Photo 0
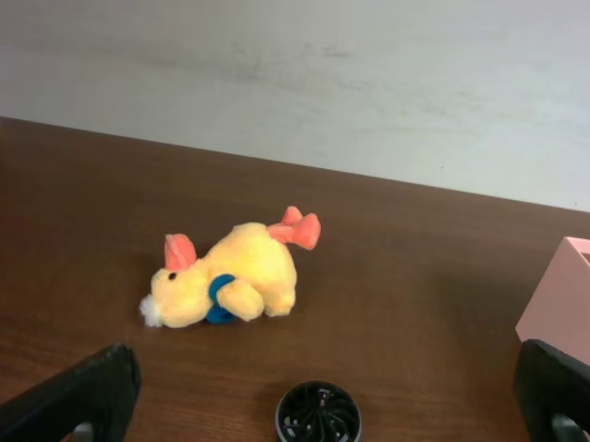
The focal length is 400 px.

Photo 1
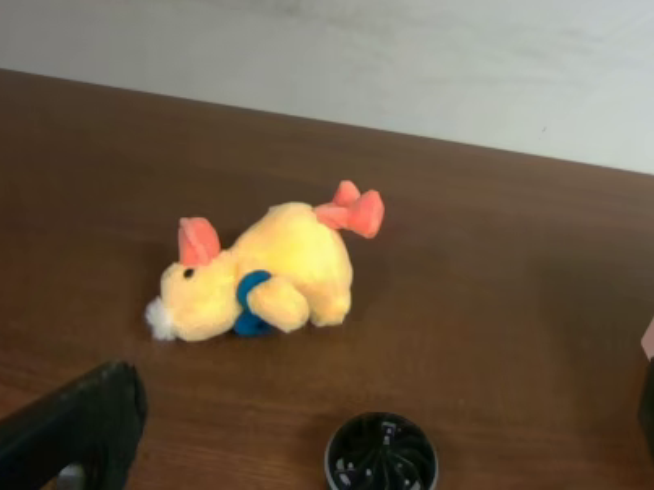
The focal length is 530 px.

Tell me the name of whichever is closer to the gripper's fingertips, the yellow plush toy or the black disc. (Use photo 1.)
The black disc.
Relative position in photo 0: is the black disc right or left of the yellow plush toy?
Right.
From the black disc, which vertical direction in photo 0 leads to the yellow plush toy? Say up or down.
Up.
